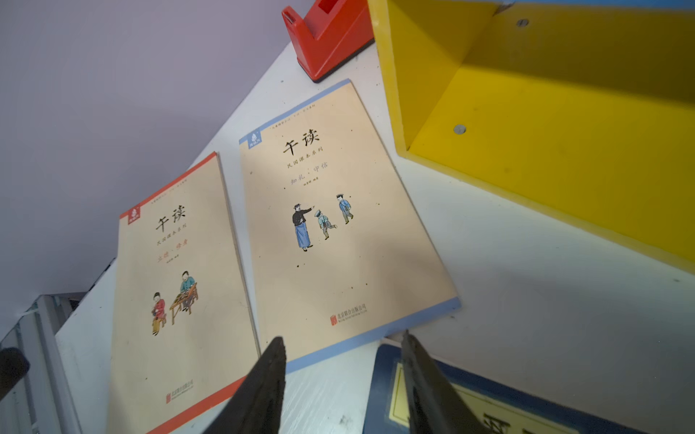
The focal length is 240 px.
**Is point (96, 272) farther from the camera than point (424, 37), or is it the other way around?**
point (96, 272)

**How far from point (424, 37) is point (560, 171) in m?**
approximately 0.136 meters

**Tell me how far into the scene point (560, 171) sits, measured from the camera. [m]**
approximately 0.179 meters

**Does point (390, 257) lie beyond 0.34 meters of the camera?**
no

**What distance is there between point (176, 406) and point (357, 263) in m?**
approximately 0.196 meters

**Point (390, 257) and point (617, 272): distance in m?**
approximately 0.143 meters

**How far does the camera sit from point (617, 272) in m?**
approximately 0.154 meters

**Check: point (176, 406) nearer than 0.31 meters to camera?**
yes

